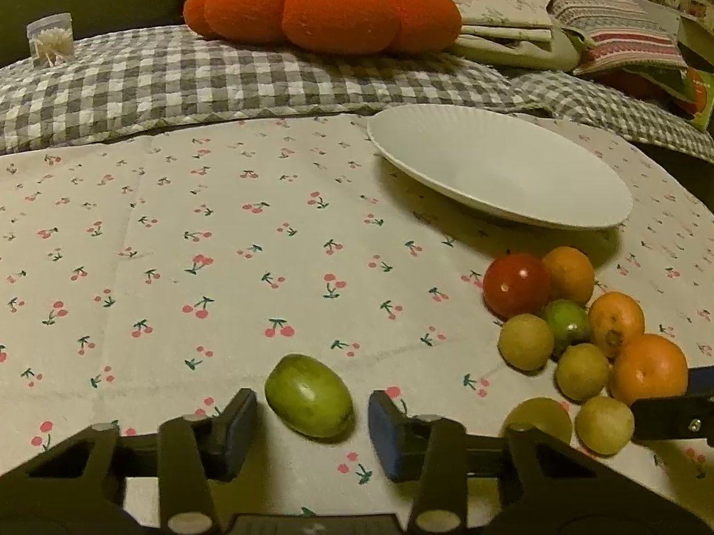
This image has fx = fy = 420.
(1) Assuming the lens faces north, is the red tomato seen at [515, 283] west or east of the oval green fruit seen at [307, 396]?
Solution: east
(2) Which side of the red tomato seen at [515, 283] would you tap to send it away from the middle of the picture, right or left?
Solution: left
